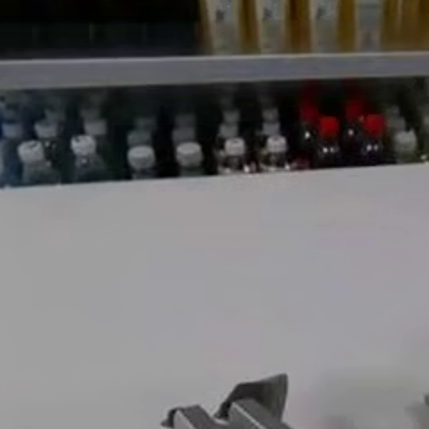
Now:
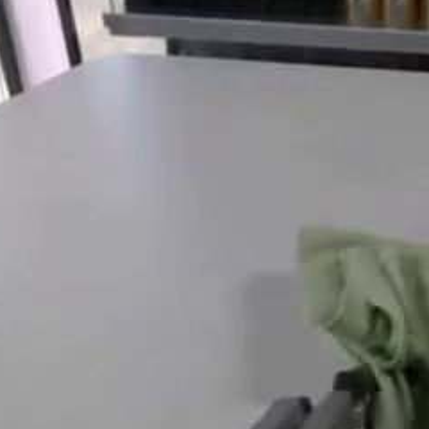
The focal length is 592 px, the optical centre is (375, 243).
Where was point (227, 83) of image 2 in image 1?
[131, 246]
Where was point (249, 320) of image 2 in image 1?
out of view
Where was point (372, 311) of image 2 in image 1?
out of view
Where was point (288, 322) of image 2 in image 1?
out of view
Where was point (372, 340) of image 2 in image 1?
out of view
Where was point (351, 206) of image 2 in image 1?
out of view
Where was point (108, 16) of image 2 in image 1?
out of view
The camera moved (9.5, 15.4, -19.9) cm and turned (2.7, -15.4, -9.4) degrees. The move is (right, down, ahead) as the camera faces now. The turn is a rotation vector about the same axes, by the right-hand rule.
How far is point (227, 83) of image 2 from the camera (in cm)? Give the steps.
In image 1: (131, 246)
Lens distortion: small
Without the rotation = (131, 246) rotated by (-2.7, 15.4, 9.4) degrees = (302, 248)
Disparity in y = 248 - 83 = 165 px
Pixels from centre = 248 - 243 = 5 px
Depth = (focal length * move down - pixels from centre * move ahead) / disparity = (592 * 15.4 - 5 * (-19.9)) / 165 = (9116.8 - (-99.5)) / 165 = 9216.3 / 165 = 55.9 cm
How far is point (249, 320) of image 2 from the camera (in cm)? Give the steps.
In image 1: out of view, so can't triangulate
Estimated depth: about 26.8 cm
